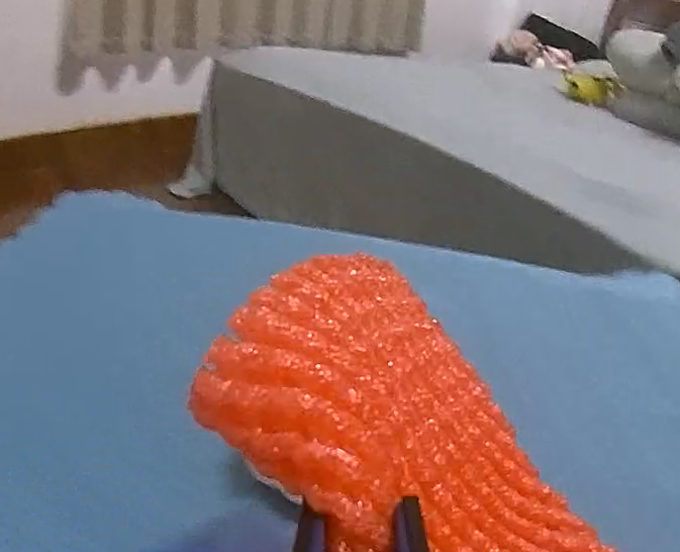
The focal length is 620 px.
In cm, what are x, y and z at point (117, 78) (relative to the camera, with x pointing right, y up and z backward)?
(-85.0, 78.3, -221.1)

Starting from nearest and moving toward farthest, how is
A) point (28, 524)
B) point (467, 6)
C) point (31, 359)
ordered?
point (28, 524) < point (31, 359) < point (467, 6)

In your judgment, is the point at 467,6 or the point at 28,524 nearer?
the point at 28,524

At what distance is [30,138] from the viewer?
2.10 metres

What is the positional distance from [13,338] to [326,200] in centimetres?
115.3

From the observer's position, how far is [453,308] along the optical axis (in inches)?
16.36

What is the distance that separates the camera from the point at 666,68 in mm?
1630

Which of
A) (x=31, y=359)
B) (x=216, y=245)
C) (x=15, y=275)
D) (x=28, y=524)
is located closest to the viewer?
(x=28, y=524)

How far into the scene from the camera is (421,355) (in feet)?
0.49

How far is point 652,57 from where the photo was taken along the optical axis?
168.1cm

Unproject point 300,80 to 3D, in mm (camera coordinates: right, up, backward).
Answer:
(-105, 519, -1585)

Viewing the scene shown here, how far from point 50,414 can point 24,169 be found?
2.18 m

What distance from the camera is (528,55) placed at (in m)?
2.96

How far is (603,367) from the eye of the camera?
37.1 centimetres

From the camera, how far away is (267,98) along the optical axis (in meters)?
1.67

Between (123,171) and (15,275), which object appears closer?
(15,275)

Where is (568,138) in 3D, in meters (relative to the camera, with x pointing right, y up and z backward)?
(0.493, 0.314, -1.277)

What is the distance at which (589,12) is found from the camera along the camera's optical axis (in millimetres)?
2925

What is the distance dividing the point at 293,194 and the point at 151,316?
4.097ft

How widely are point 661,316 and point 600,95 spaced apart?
177.6cm

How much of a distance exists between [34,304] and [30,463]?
0.16m

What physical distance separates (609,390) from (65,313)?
35.1 cm

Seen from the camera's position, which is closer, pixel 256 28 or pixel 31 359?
pixel 31 359
